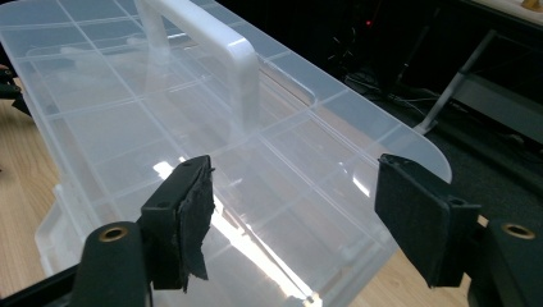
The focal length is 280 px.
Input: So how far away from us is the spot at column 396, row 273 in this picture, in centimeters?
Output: 30.2 centimeters
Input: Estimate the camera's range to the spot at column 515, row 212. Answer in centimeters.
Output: 126.7 centimeters
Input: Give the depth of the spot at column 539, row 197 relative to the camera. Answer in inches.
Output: 53.4 inches
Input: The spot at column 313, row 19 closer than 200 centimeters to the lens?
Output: yes
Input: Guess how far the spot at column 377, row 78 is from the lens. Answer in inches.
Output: 72.0 inches
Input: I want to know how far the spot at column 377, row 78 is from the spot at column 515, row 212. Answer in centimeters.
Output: 103.9 centimeters
